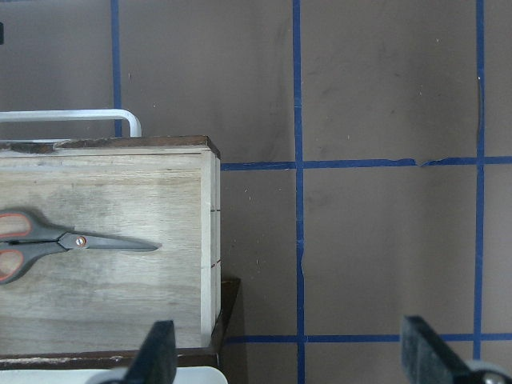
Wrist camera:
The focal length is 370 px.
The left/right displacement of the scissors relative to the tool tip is 10.0 inches left.
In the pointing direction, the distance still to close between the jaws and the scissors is 8.8 inches.
